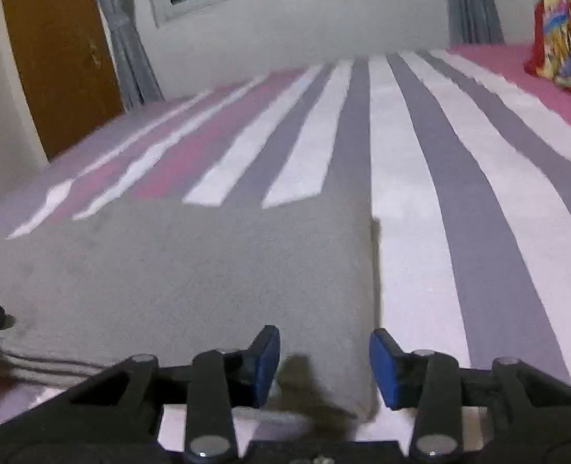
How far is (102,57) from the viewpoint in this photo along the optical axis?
5.735ft

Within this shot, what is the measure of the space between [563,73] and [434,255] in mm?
597

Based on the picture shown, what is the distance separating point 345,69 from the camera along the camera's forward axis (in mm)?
962

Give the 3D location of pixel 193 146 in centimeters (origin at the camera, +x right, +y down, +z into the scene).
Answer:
(-15.5, -14.2, 60.5)

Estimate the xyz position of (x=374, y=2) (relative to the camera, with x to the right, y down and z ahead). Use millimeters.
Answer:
(401, -1132, 1568)

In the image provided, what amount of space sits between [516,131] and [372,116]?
0.688 ft

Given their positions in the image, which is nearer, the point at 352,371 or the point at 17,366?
the point at 352,371

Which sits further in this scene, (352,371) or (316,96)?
(316,96)

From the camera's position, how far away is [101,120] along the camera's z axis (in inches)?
75.73

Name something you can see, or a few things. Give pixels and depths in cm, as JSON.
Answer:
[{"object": "striped bedsheet", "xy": [490, 231], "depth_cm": 24.0}]

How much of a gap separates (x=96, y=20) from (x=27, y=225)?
68.30 inches

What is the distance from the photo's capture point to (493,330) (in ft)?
0.557

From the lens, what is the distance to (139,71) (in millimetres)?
1704

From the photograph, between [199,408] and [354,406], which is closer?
[199,408]

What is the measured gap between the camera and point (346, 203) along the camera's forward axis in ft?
0.942

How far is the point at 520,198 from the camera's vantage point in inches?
10.42

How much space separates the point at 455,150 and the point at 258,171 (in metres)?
0.221

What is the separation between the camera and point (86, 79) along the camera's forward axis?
1.812 metres
